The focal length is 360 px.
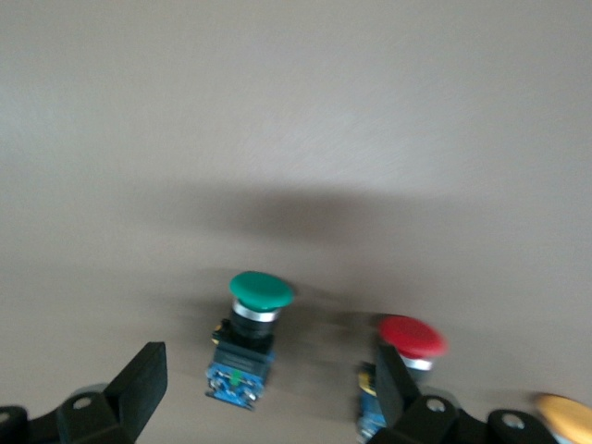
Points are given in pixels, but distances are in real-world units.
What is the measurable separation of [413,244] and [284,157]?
0.10 m

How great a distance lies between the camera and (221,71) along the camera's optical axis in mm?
219

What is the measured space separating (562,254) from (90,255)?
12.04 inches

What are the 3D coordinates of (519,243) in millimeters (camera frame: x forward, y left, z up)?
(220, -137, -13)

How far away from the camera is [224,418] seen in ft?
0.82

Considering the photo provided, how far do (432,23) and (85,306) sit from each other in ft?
0.95

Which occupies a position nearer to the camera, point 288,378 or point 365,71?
point 365,71

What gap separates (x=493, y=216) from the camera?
0.719 ft

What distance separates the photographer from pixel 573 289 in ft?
0.73

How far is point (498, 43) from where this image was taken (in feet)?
0.68

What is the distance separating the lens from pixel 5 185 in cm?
23.9

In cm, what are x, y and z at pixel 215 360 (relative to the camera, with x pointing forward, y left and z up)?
(21.5, 5.0, -8.2)

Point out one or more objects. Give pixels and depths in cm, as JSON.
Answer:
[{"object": "red-capped button", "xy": [409, 353], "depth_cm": 20.5}, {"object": "yellow cap", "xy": [564, 411], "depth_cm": 21.9}]

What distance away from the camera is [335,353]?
0.24 m

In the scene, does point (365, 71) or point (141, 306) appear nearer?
point (365, 71)

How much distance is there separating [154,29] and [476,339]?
0.926 ft

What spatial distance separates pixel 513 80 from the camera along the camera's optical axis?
0.21 metres
